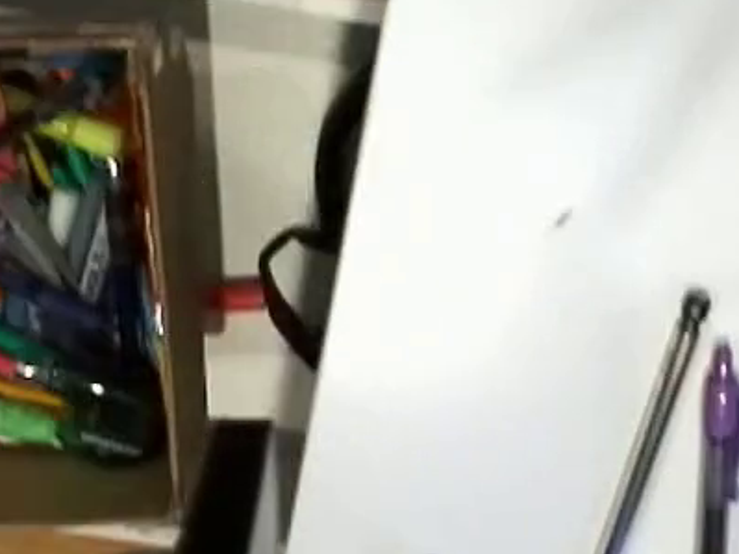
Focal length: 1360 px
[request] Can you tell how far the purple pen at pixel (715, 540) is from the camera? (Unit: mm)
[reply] 439 mm
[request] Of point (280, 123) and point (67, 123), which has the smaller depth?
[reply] point (67, 123)
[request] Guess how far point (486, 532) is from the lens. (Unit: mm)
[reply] 444 mm
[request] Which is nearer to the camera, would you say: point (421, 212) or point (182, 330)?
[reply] point (421, 212)
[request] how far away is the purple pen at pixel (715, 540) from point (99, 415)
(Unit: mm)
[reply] 360 mm
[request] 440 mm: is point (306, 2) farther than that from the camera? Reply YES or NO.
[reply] YES
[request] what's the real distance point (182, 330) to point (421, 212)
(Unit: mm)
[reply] 320 mm
